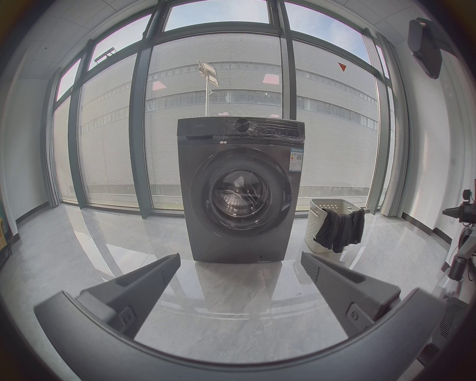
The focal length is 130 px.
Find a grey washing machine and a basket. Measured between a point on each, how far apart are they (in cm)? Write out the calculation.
Grey washing machine: at (240, 166), depth ≈ 57.0 cm
Basket: at (316, 217), depth ≈ 79.1 cm
Gap across the image ≈ 60.5 cm
Depth gap = 79.1 - 57.0 = 22.1 cm
Straight-line distance = √(gap across the image² + depth gap²) = √(60.5² + 22.1²) = 64.4 cm
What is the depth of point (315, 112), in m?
1.056
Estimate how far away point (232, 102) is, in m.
1.042
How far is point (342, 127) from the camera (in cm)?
109.2
